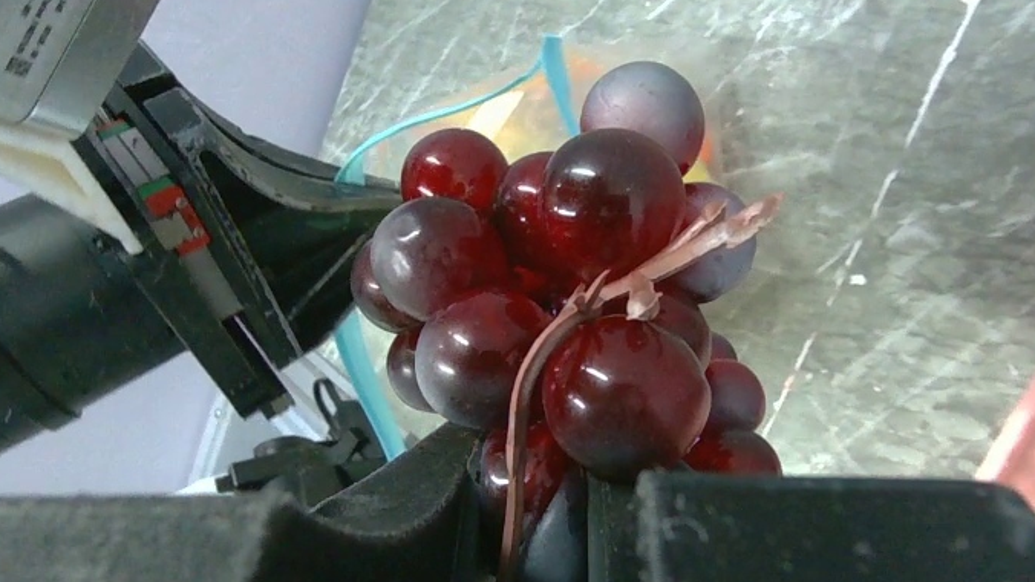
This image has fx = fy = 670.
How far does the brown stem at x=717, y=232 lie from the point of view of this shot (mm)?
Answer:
The camera is 102 mm from the brown stem at x=717, y=232.
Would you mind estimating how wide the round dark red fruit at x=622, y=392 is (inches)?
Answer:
0.9 in or so.
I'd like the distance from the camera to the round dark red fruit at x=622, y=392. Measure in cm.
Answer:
8.6 cm, roughly.
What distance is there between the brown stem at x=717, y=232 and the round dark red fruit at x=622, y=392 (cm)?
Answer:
The distance is about 3.2 cm.
